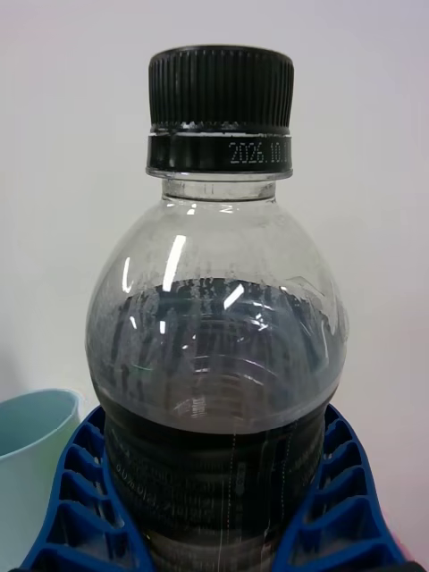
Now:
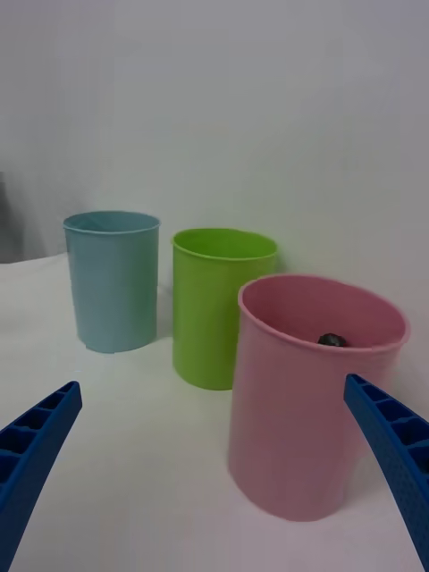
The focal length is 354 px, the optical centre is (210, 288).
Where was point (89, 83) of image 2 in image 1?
out of view
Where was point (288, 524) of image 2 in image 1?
out of view
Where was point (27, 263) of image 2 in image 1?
out of view
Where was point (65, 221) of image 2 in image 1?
out of view
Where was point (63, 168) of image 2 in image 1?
out of view
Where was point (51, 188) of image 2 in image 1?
out of view
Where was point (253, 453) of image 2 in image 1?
out of view
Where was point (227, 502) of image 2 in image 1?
out of view
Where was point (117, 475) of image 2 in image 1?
out of view
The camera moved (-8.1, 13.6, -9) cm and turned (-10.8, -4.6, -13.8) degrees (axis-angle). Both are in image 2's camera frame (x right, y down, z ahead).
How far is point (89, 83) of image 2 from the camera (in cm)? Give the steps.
Match in image 1: out of view, so can't triangulate
Depth ≈ 92.0 cm
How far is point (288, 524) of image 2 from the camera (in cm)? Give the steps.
Match in image 1: out of view, so can't triangulate
Depth ≈ 36.9 cm
